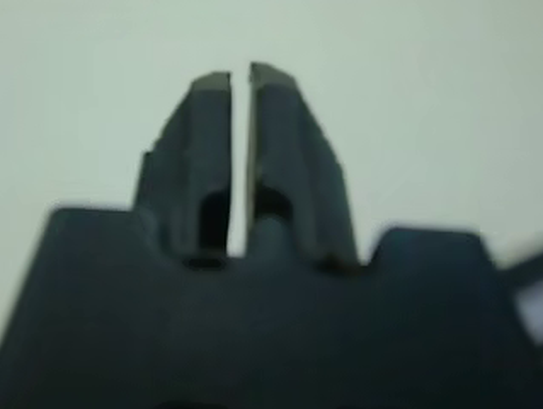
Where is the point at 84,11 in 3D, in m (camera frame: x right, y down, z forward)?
(-0.153, -0.156, 0.382)

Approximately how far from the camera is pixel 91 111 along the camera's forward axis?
0.297 metres

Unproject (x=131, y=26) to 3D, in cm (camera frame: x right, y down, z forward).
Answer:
(-11.0, -13.9, 37.3)

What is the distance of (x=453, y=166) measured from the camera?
0.312 meters

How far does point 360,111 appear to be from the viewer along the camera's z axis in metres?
0.336

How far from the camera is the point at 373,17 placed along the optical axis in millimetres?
441

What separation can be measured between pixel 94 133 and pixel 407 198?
0.596ft

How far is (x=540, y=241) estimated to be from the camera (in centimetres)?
27.8

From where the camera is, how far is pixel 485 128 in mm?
343

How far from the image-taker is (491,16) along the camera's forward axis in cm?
47.8

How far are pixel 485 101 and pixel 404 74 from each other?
0.198ft

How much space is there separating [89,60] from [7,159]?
0.106 metres

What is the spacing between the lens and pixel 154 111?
0.306 m

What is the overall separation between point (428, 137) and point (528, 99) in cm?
10.9

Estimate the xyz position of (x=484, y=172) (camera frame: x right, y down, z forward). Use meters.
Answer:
(0.127, -0.020, 0.310)

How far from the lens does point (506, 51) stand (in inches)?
16.82

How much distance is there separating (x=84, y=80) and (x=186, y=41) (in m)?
0.089

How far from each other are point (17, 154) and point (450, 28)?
1.238ft
